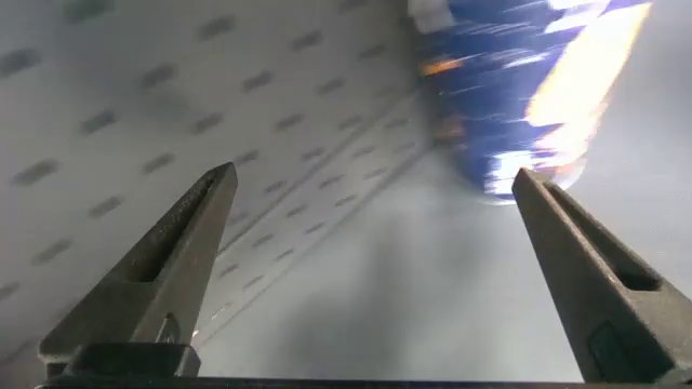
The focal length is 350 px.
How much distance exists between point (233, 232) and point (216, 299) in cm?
5.1

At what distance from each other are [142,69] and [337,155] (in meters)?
0.100

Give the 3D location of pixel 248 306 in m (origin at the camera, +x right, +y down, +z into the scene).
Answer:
(-0.063, 0.069, 0.225)

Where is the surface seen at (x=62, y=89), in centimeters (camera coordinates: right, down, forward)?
(-8.3, -3.2, 10.1)

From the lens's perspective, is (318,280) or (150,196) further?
(318,280)

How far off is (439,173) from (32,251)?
0.210 metres

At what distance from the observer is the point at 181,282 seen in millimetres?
84

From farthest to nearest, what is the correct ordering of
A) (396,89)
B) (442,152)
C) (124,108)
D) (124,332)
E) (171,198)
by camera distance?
(442,152)
(396,89)
(171,198)
(124,108)
(124,332)

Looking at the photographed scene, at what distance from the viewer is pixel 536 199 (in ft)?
0.357

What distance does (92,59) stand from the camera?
101 mm

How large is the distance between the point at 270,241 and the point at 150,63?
11.4 centimetres

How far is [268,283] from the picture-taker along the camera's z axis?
8.77 inches

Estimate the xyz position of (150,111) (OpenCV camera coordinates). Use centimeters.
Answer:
(-6.7, -3.0, 12.0)

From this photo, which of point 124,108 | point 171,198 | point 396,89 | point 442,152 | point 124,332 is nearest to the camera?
point 124,332

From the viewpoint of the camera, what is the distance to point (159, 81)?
4.54 inches

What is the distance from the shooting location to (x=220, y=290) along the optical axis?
0.200 meters

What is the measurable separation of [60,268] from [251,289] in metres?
0.101

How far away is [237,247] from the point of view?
0.187 m

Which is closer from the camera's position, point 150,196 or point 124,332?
point 124,332

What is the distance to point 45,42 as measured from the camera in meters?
0.093

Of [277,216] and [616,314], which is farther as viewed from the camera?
[277,216]

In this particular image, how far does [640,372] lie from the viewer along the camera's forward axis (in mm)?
68

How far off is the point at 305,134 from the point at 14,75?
101 millimetres
